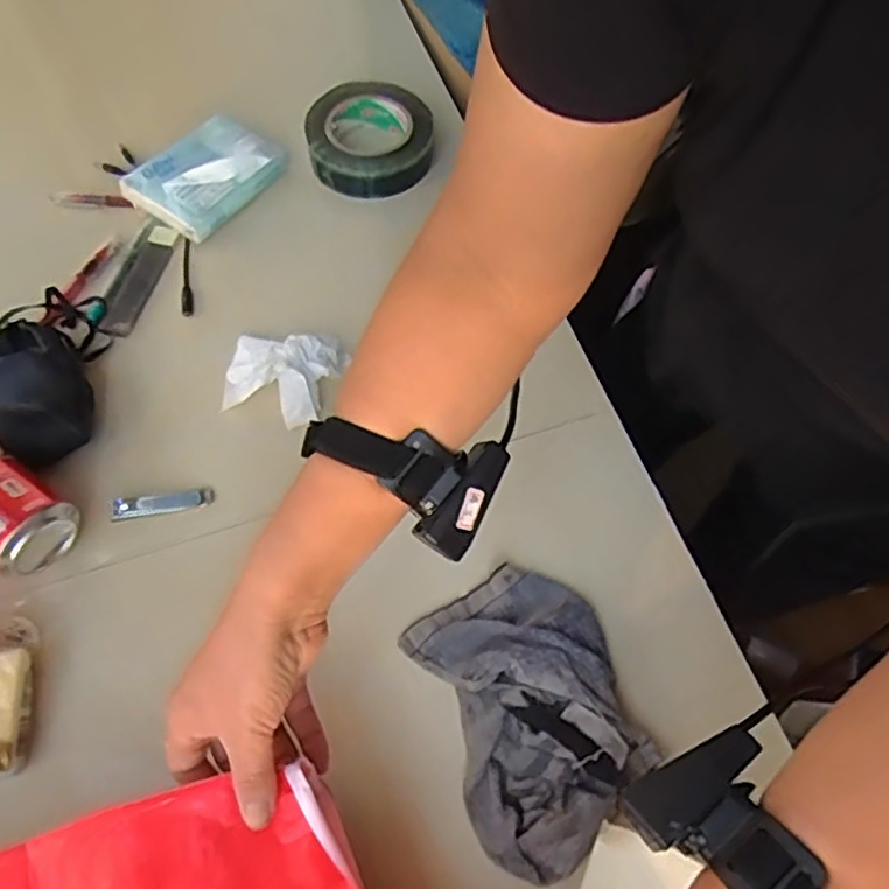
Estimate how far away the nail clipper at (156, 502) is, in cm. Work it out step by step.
Opposite edges: (111, 510), (214, 496)
Physical size ≈ 8.0 cm
Apparent size = √((214 - 111)² + (510 - 496)²) = 104 px
Focal length ≈ 730 px
Depth = focal length · physical size / apparent size = 730 · 8.0 / 104 = 56.2 cm
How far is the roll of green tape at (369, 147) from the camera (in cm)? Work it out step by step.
Opposite edges: (305, 137), (434, 137)
Physical size ≈ 12.8 cm
Apparent size = 434 - 305 = 129 px
Depth = focal length · physical size / apparent size = 730 · 12.8 / 129 = 72.4 cm
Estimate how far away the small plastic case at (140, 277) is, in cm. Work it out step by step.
Opposite edges: (165, 225), (106, 333)
Physical size ≈ 11.0 cm
Apparent size = √((165 - 106)² + (333 - 225)²) = 123 px
Depth = focal length · physical size / apparent size = 730 · 11.0 / 123 = 65.3 cm
